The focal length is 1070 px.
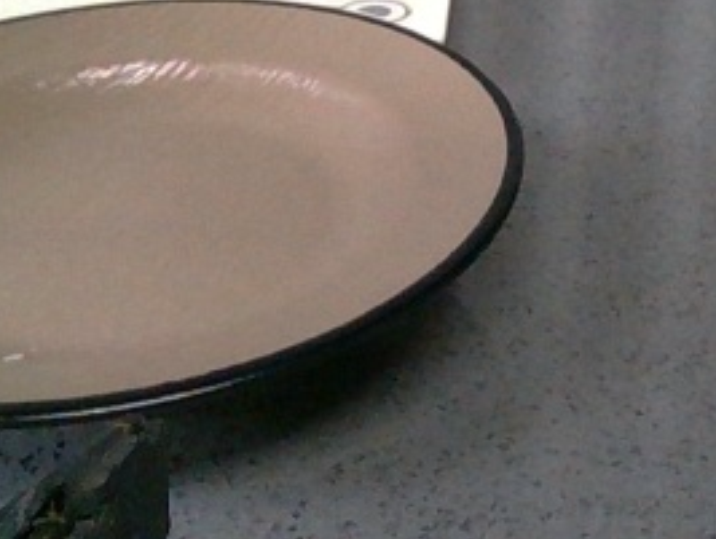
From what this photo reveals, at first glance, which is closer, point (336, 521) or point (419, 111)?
point (336, 521)

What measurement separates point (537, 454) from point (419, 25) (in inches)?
11.34

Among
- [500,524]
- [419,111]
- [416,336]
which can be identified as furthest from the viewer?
[419,111]

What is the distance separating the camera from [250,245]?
1.065 ft

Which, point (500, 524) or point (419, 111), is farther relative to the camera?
point (419, 111)

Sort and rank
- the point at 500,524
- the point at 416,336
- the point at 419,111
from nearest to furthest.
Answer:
the point at 500,524
the point at 416,336
the point at 419,111

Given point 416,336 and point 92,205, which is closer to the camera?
point 416,336

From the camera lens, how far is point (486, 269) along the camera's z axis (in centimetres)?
33.2

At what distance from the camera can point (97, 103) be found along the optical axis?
38.1cm

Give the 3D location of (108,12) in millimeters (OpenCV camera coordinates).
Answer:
(-89, -93, 393)

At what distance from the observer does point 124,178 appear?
352mm

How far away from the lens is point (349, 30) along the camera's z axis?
1.225ft

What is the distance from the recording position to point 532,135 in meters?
0.409

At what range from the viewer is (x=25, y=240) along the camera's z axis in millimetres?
327

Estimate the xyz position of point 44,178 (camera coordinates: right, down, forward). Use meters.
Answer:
(-0.098, -0.029, 0.351)

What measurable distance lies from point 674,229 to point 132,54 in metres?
0.200

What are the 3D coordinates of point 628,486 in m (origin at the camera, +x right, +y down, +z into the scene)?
(0.064, 0.052, 0.251)

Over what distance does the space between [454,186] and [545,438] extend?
0.071m

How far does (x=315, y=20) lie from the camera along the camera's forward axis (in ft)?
1.251

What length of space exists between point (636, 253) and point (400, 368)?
94 mm

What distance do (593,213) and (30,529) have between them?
0.971 ft

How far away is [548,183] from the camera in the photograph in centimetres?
37.8

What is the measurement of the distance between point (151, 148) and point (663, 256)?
0.173m
